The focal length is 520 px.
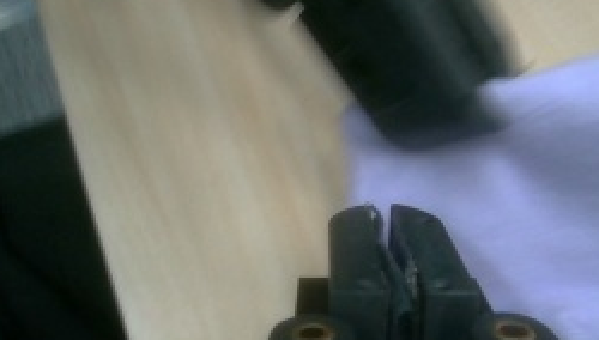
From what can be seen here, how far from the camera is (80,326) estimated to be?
0.804ft

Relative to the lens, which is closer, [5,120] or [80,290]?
[80,290]

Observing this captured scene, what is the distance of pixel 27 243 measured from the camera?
11.19 inches

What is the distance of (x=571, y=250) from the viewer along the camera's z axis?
9.7cm

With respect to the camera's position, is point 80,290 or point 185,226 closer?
point 185,226

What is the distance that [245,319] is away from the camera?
4.84 inches

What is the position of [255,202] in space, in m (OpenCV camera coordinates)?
(-0.011, 0.009, 0.137)

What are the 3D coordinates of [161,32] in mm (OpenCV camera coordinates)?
(-43, -43, 169)

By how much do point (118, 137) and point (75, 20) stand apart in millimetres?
50

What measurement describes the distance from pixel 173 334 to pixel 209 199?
35 mm

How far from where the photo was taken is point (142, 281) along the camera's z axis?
0.131 metres

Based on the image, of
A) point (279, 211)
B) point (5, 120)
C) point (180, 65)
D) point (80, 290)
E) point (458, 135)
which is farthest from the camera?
point (5, 120)

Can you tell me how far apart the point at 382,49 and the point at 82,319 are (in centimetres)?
21.2

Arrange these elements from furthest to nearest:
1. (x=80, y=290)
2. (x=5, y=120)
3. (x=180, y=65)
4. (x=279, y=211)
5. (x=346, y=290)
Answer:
1. (x=5, y=120)
2. (x=80, y=290)
3. (x=180, y=65)
4. (x=279, y=211)
5. (x=346, y=290)

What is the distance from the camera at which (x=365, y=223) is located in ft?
0.286

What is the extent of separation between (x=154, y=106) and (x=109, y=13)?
4.3 centimetres

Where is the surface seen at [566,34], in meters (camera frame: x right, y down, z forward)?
(0.077, -0.039, 0.148)

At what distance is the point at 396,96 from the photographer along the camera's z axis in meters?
0.104

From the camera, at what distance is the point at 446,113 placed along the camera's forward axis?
0.333ft

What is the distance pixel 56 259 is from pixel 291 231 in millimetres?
190

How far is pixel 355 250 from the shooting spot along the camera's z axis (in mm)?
80

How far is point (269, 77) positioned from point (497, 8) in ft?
0.233
